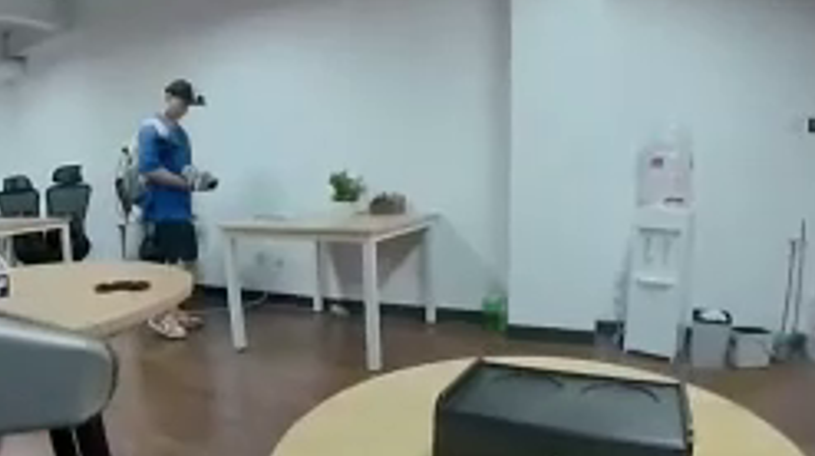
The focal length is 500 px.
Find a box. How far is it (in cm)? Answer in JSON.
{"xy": [509, 427], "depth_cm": 43.5}
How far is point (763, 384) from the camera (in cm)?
222.8
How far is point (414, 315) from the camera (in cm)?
342.8
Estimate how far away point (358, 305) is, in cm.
351.9
